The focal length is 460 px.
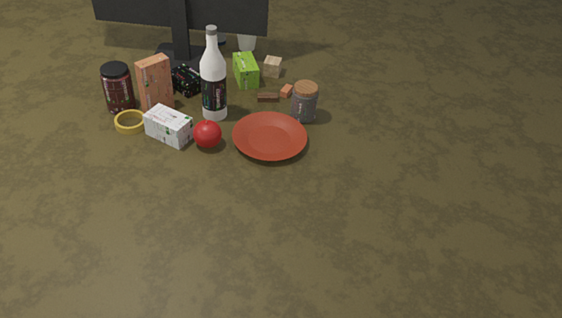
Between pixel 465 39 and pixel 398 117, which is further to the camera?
pixel 465 39

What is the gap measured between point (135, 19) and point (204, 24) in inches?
9.52

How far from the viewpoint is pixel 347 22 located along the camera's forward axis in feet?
6.49

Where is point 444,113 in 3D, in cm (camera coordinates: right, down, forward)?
(55.2, -15.5, 155.4)

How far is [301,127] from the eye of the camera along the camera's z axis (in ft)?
4.65

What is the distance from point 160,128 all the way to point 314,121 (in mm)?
482

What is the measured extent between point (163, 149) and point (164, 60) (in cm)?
26.1

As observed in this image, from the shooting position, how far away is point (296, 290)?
40.75 inches

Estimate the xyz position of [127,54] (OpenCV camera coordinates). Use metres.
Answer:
(-0.562, -0.382, 1.685)

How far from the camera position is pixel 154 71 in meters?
1.34

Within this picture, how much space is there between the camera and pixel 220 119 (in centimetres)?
144.5

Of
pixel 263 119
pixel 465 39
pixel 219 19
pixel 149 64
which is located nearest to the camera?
pixel 149 64

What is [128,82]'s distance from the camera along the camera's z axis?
1.38 m

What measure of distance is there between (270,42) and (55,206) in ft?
3.35

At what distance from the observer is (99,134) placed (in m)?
1.36

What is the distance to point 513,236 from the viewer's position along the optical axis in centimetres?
118.7

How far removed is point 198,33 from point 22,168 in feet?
2.84

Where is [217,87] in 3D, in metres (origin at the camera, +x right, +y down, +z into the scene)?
(-0.189, -0.210, 1.359)

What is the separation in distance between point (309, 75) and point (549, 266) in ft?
3.14

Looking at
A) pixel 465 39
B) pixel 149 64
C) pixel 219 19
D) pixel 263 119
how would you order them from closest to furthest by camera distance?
pixel 149 64
pixel 263 119
pixel 219 19
pixel 465 39

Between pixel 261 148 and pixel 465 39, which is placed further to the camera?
pixel 465 39

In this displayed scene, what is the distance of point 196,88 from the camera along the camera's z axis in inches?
59.87
